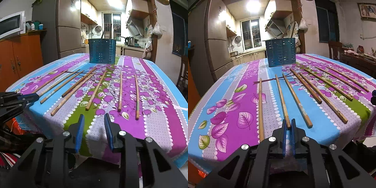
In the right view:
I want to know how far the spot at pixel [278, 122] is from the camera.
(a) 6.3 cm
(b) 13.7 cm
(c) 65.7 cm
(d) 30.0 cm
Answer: b
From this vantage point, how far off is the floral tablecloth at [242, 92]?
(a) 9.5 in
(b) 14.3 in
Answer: a
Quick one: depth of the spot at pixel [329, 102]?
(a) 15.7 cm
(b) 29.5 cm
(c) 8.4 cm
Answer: a
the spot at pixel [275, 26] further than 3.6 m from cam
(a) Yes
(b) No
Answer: b
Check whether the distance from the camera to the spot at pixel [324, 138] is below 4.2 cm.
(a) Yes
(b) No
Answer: b
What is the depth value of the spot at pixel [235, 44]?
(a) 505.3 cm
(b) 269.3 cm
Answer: b
